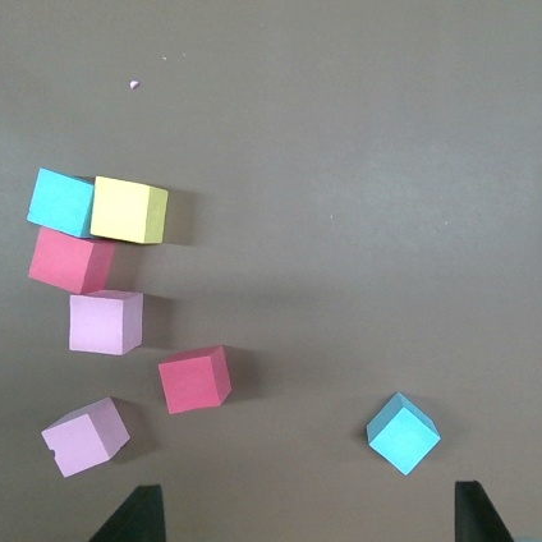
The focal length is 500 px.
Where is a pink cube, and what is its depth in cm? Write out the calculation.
Pixel: (68, 262)
Edges: (65, 288), (77, 238)
Size in pixels = √((77 - 65)² + (288 - 238)²) = 51 px
True size ≈ 5.7 cm
Distance from the camera = focal length × true size / size in pixels = 500 × 5.7 / 51 = 55.9 cm
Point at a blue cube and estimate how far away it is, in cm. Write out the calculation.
Pixel: (404, 435)
Edges: (378, 412), (425, 454)
Size in pixels = √((425 - 378)² + (454 - 412)²) = 63 px
True size ≈ 7.3 cm
Distance from the camera = focal length × true size / size in pixels = 500 × 7.3 / 63 = 57.9 cm
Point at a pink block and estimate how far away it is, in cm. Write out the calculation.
Pixel: (196, 382)
Edges: (162, 386), (227, 373)
Size in pixels = √((227 - 162)² + (386 - 373)²) = 66 px
True size ≈ 7.3 cm
Distance from the camera = focal length × true size / size in pixels = 500 × 7.3 / 66 = 55.3 cm
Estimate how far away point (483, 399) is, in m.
0.622
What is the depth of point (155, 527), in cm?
14.4
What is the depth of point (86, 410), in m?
0.571
